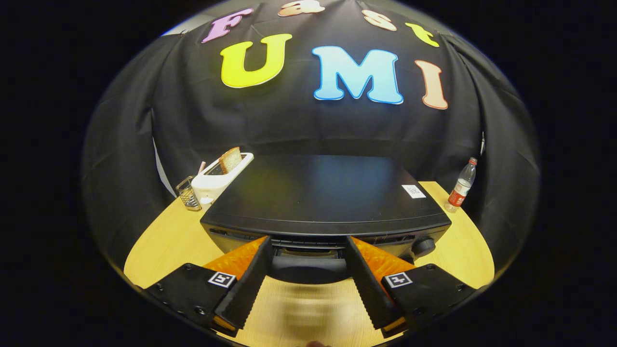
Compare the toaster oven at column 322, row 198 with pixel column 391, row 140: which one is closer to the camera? The toaster oven at column 322, row 198, by the look of it.
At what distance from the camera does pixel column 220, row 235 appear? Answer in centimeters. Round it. The depth is 15 centimeters.
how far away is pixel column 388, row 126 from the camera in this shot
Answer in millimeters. Close to 535 millimeters.
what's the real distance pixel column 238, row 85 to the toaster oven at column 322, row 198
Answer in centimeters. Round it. The distance is about 58 centimeters.
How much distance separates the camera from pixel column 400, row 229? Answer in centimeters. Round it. Maybe 14 centimeters.
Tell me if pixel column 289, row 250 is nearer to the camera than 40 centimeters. yep
